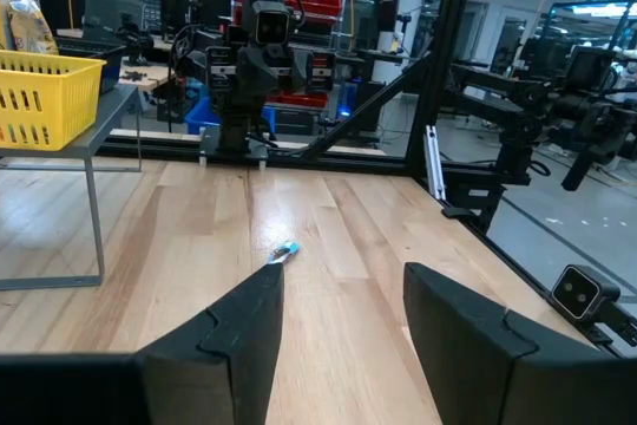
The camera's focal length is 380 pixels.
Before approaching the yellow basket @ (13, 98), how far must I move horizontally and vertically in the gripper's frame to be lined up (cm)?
left: 21.3 centimeters and up: 4.3 centimeters
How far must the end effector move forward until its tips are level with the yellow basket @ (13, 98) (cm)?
17.2 centimeters
